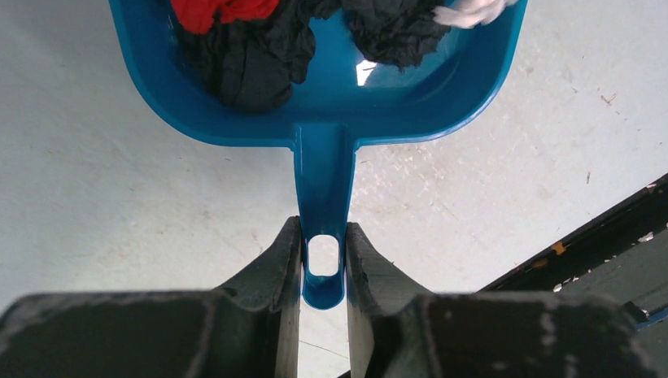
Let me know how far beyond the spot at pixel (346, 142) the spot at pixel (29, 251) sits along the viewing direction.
3.3 inches
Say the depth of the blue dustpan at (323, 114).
5.0 inches
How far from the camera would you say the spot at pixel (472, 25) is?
4.2 inches
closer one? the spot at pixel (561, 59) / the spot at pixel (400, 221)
the spot at pixel (561, 59)
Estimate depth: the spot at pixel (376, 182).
7.2 inches
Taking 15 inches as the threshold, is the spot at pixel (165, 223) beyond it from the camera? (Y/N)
N
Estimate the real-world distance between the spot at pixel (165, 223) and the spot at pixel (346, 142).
5.1 inches
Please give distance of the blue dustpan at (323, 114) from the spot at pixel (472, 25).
2.2 inches
